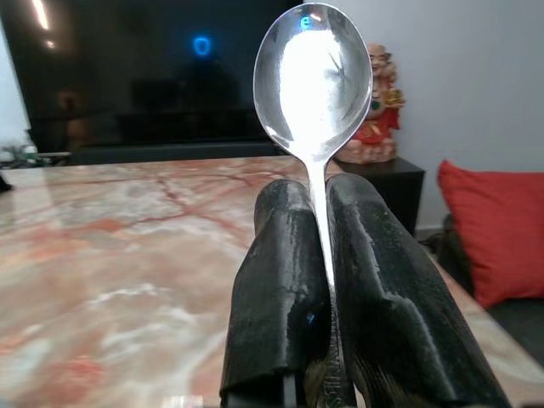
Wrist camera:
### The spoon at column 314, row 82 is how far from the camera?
120mm

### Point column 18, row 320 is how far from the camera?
313mm

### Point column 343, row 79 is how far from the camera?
118mm

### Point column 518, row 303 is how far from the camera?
816mm

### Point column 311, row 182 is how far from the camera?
107mm

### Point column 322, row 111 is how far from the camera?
119mm

